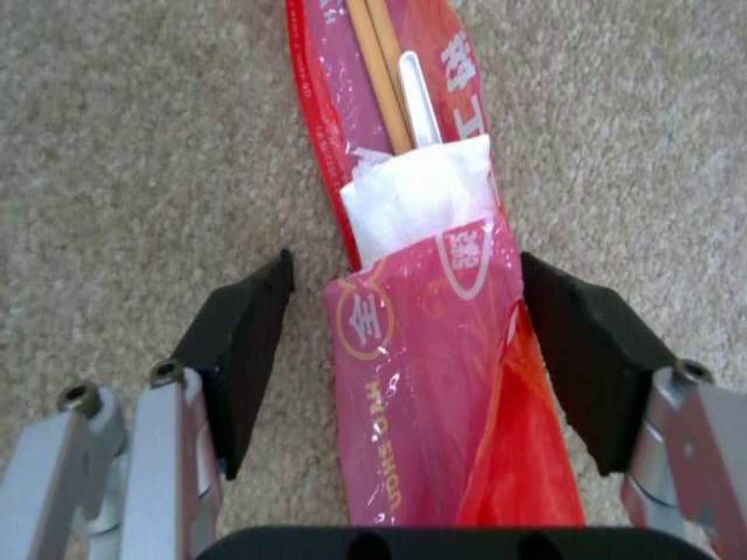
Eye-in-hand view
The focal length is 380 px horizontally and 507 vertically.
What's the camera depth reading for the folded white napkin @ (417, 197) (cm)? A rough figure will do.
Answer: 11
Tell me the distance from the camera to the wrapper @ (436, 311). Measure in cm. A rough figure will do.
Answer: 11
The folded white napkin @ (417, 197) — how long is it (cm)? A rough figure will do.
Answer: 4
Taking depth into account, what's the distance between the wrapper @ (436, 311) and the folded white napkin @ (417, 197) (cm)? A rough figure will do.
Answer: 3
